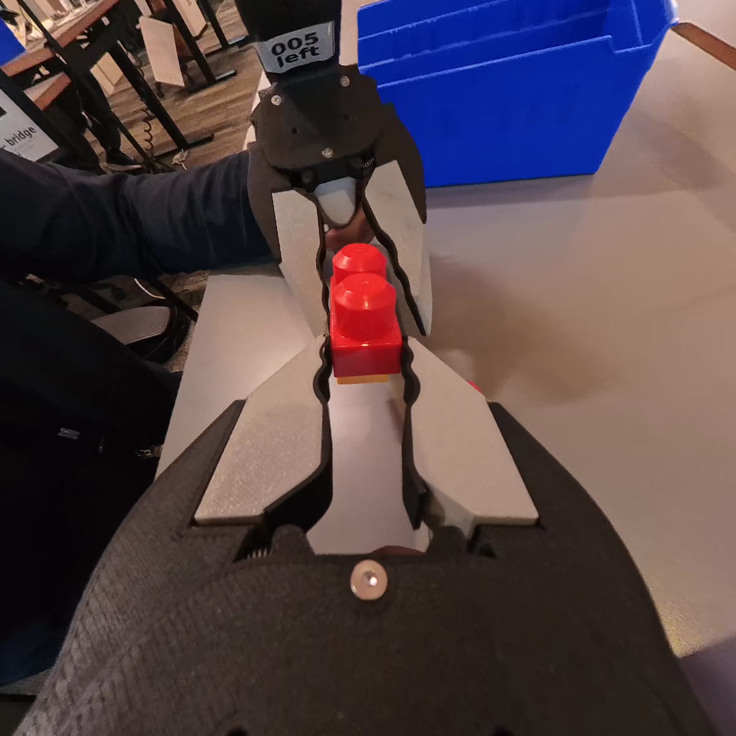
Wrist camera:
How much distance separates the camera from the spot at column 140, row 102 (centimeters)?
343.3 centimeters
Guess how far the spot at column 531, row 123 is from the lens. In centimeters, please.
26.2 centimeters
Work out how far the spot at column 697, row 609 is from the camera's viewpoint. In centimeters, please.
14.7 centimeters
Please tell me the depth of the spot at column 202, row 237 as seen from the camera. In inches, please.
13.0 inches
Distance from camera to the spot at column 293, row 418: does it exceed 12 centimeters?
No
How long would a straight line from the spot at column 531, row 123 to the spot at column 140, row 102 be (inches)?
195.8 inches
